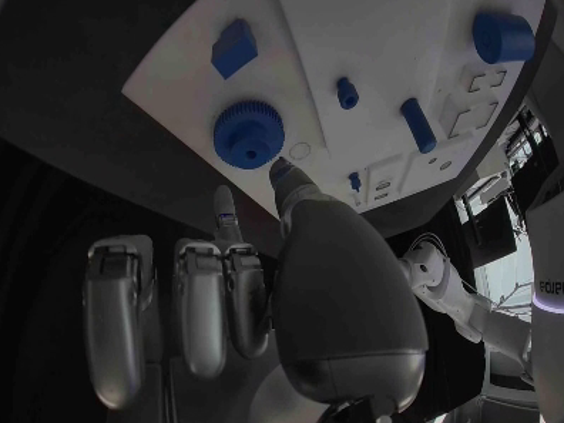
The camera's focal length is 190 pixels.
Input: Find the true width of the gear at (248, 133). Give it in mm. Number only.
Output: 57
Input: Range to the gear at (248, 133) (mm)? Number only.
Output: 139
